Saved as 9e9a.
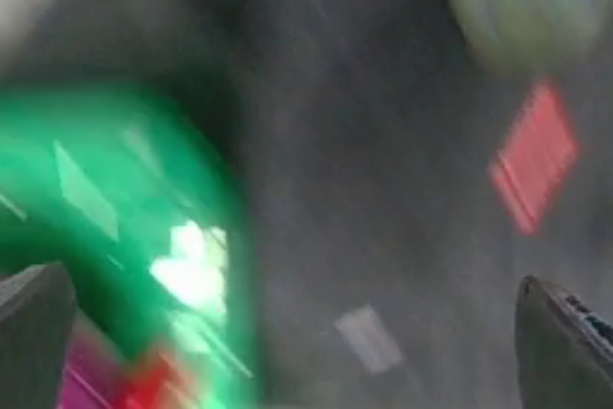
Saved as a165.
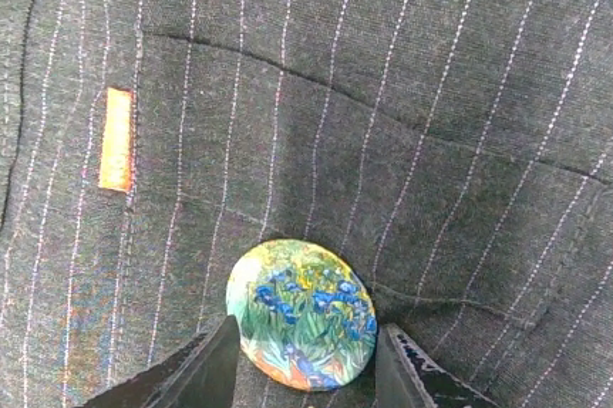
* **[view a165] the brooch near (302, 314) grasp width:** 0.042 m
